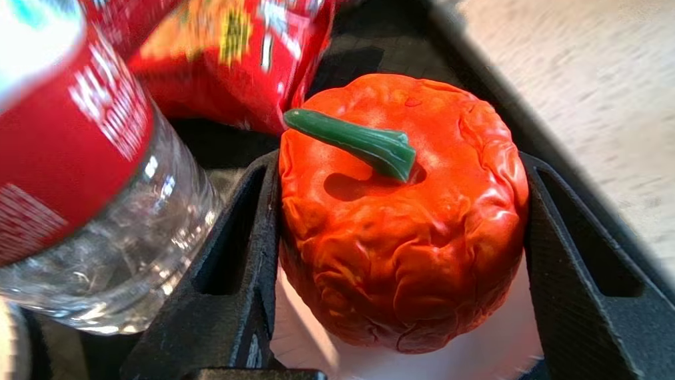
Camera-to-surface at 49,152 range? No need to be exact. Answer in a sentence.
The camera's distance to the surface at 49,152 comes out to 10 cm.
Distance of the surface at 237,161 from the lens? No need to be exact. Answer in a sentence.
Relative to the camera, the surface at 237,161 sits at a depth of 19 cm.
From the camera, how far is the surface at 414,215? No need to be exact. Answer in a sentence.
The surface at 414,215 sits 9 cm from the camera.
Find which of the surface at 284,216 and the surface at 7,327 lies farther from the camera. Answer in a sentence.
Of the surface at 284,216 and the surface at 7,327, the camera is farther from the surface at 7,327.
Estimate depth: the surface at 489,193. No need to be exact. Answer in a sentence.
The photo places the surface at 489,193 at a depth of 9 cm.
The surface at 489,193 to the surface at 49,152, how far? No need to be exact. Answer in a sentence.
The surface at 489,193 and the surface at 49,152 are 10 cm apart.
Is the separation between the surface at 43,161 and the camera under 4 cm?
No.
